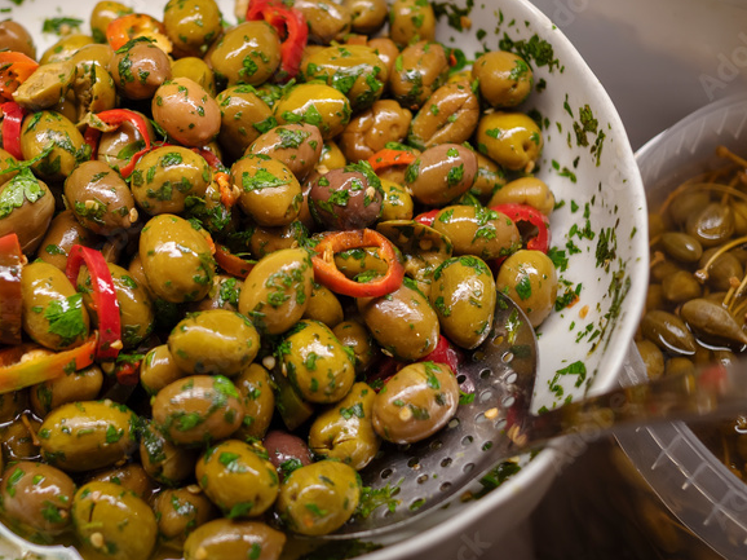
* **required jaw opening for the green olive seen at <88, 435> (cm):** 1.6
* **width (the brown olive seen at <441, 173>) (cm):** 1.6
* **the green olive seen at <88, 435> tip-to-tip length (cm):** 2.3
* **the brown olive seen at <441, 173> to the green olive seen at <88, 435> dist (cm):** 12.0
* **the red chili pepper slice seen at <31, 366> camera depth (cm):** 27.5
